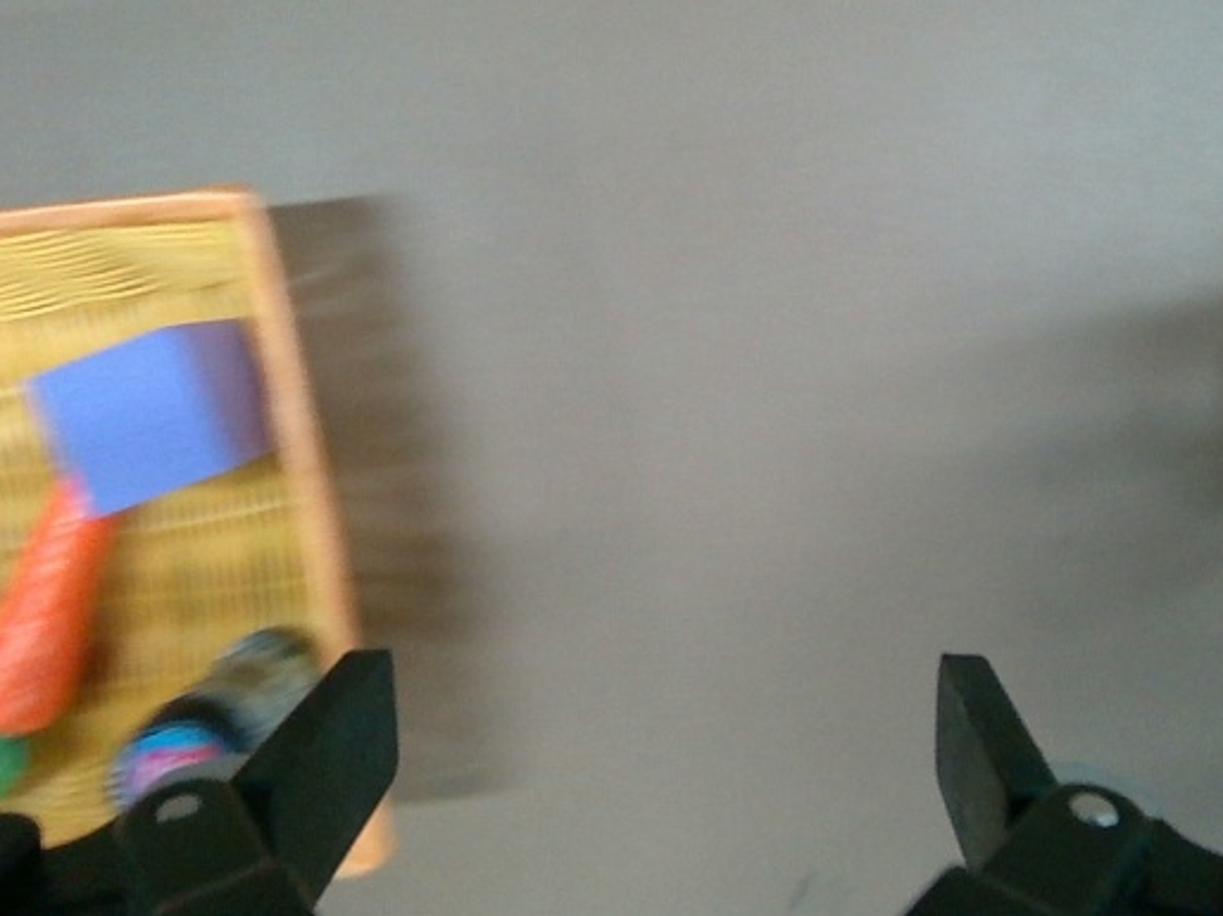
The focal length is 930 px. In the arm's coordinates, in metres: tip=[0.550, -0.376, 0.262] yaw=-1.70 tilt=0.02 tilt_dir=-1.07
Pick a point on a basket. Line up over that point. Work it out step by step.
Basket: pixel (236, 553)
Going straight down, the gripper lands at: (691, 453)
Offset right in the picture ≈ -0.208 m
Offset up in the picture ≈ -0.039 m
Picture right, in the arm's axes = (cos(yaw), sin(yaw)) = (cos(-1.70), sin(-1.70)) = (-0.129, -0.992)
Picture up, in the arm's axes = (-sin(yaw), cos(yaw)) = (0.992, -0.129)
Move = offset right × picture right + offset up × picture up = -0.208 × (-0.129, -0.992) + (-0.039) × (0.992, -0.129) = (-0.012, 0.211) m
New position = tip + move = (0.550, -0.376) + (-0.012, 0.211) = (0.538, -0.165) m
Distance to move = √((-0.012)² + 0.211²) = 0.211 m
Lined up to begin with (within 0.02 m)? 0.211 ≥ 0.02, so no
